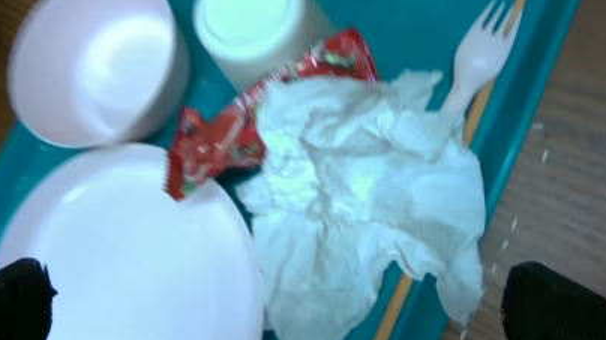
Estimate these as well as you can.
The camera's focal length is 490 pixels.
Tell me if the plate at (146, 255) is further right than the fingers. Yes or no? No
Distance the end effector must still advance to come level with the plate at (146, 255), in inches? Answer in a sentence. Looking down the gripper's axis, the fingertips are behind the plate at (146, 255) by 6.5 inches.
